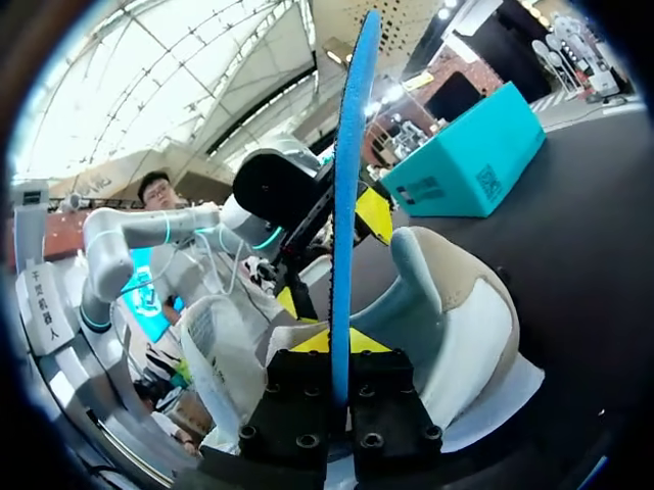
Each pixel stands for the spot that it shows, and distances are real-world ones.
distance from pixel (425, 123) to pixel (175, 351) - 6.97m.
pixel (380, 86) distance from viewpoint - 4.93m.
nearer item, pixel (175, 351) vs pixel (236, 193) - Pixel (236, 193).
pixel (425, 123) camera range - 4.89m.
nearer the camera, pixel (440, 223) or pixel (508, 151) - Pixel (508, 151).
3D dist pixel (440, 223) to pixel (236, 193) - 0.37m.
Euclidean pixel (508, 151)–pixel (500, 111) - 0.08m.
